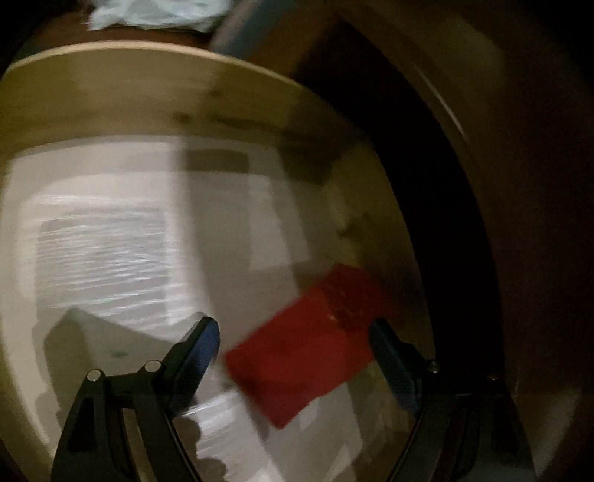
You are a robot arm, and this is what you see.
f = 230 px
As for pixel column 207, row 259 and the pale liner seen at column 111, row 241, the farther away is pixel column 207, row 259.
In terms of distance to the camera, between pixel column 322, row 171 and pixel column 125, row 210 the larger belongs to pixel column 322, row 171.
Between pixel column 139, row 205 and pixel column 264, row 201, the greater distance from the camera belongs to pixel column 264, row 201.
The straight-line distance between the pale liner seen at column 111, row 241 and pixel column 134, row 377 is 7.8 centimetres.
